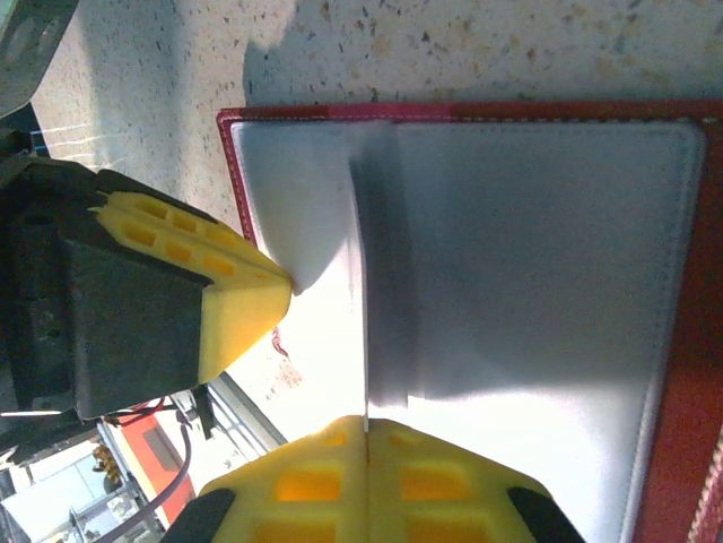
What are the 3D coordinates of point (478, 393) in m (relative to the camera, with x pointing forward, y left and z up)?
(0.114, -0.030, -0.030)

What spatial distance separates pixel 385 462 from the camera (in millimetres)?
70

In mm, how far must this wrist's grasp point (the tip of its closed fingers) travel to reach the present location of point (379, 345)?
40

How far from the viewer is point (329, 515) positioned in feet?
0.189

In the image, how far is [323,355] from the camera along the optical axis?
0.173 metres

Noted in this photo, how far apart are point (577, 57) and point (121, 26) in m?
0.221

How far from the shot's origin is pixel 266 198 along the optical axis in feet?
0.515

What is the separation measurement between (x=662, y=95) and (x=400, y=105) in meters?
0.054

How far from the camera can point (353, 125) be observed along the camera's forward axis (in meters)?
0.112

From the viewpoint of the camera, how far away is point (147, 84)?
8.38 inches

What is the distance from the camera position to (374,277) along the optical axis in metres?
0.122

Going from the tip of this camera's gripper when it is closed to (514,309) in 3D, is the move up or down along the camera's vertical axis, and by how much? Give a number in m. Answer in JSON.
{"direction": "up", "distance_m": 0.027}

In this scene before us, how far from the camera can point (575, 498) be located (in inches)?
4.12

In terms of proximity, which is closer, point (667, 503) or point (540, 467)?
point (667, 503)

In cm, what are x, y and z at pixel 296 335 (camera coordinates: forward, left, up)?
(18.5, 2.8, -2.5)

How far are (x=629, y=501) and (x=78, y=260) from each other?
0.136 meters

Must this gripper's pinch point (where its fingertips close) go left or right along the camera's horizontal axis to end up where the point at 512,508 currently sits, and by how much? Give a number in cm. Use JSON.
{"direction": "right", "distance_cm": 1.8}

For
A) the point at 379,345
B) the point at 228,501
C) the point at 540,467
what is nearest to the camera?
the point at 228,501

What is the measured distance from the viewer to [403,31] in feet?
0.313

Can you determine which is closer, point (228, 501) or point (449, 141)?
point (228, 501)

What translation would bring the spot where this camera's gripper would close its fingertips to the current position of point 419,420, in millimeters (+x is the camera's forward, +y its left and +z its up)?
(46, -16, -11)

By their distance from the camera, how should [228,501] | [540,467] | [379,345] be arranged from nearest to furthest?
[228,501] < [540,467] < [379,345]

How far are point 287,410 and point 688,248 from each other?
20.2 cm

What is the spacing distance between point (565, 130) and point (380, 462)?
0.209 feet

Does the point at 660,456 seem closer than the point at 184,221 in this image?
Yes

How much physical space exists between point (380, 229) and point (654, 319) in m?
0.065

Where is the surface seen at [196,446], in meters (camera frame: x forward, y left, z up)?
(0.485, 0.184, -0.188)
